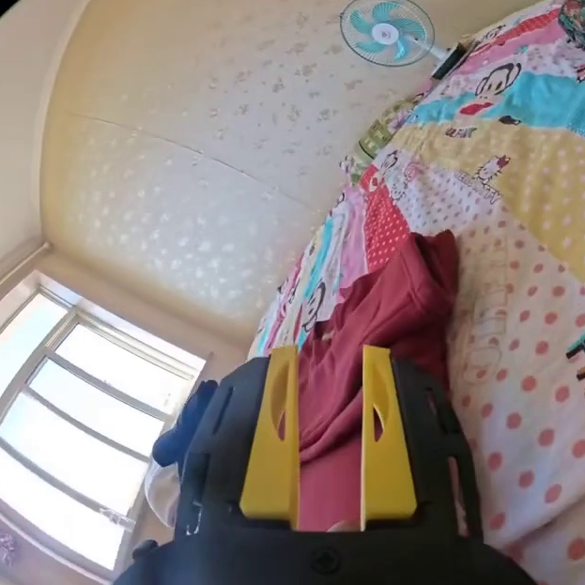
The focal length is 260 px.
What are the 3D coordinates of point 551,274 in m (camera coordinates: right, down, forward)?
(0.164, -0.023, 0.120)

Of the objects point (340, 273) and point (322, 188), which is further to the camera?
point (322, 188)

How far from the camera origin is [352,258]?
0.62 m

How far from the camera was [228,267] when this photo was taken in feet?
6.59

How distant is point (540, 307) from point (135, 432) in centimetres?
235.5

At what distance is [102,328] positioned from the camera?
213.5 centimetres

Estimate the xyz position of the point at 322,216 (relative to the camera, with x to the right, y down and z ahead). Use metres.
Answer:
(0.177, -0.478, 1.638)

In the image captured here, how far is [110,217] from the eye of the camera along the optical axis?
6.373ft

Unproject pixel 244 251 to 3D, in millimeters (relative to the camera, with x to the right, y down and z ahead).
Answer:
(-343, -301, 1907)

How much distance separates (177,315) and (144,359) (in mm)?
505

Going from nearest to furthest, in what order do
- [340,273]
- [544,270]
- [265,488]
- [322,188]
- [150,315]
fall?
[265,488] < [544,270] < [340,273] < [322,188] < [150,315]

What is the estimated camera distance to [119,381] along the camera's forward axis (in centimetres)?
193.7

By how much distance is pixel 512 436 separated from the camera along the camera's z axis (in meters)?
0.09

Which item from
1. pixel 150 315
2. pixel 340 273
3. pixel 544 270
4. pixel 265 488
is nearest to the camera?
pixel 265 488

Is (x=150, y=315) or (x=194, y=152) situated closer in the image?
(x=194, y=152)

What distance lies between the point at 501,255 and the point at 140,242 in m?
2.38

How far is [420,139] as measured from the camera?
63.1 centimetres

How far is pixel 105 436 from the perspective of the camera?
1554 millimetres

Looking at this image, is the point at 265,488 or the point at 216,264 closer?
the point at 265,488

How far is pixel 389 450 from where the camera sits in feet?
0.20

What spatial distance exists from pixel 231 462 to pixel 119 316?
8.477 ft

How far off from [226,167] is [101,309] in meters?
1.66

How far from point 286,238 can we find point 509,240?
5.421 ft
